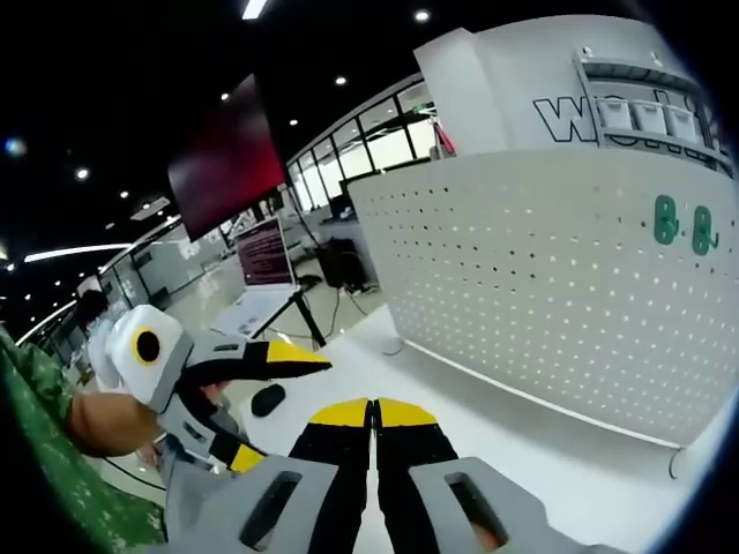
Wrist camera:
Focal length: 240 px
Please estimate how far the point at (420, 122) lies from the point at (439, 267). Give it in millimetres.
They're about 3656 mm apart.
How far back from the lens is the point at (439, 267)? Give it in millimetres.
Around 358 mm.
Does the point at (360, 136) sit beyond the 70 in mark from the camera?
yep
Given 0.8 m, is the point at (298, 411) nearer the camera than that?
yep
